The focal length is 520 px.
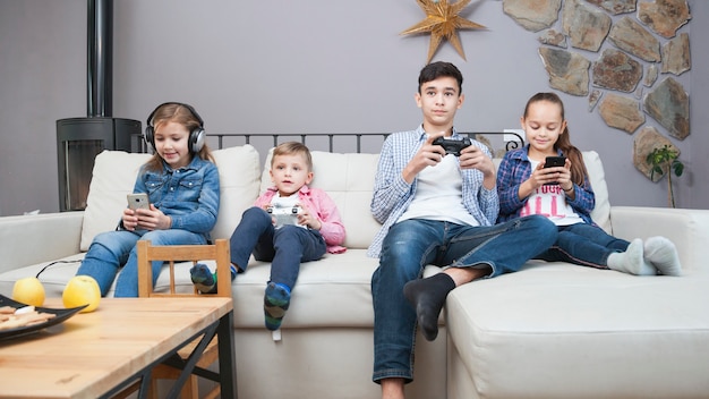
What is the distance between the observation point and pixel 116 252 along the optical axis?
1.65 metres

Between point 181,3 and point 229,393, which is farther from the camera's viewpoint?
point 181,3

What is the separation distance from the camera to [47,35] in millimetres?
3512

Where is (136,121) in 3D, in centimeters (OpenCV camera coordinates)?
(-126, -45, 298)

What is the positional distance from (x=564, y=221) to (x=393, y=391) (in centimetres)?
94

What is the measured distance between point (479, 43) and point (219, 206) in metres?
2.05

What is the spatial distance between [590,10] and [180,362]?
314 centimetres

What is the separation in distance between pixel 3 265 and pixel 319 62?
85.1 inches

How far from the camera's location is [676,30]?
317 centimetres

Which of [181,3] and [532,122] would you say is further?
[181,3]

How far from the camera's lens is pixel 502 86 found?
324 cm

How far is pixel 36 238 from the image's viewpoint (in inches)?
72.8

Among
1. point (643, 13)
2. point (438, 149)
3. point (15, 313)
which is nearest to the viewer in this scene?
point (15, 313)

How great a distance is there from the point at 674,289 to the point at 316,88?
2.55m

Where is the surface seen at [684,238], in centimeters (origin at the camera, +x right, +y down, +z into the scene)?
(100, 12, 156)

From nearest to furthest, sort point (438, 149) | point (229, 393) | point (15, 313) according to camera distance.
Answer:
point (15, 313) < point (229, 393) < point (438, 149)

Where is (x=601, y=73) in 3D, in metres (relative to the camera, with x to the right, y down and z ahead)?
(1.53, -0.78, 3.20)

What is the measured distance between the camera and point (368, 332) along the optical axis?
1542 millimetres

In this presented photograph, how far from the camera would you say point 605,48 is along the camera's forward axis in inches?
126

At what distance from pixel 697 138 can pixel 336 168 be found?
237 centimetres

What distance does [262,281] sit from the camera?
1537 mm

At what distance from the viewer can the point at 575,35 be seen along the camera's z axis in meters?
3.20

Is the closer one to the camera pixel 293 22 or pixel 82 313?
pixel 82 313
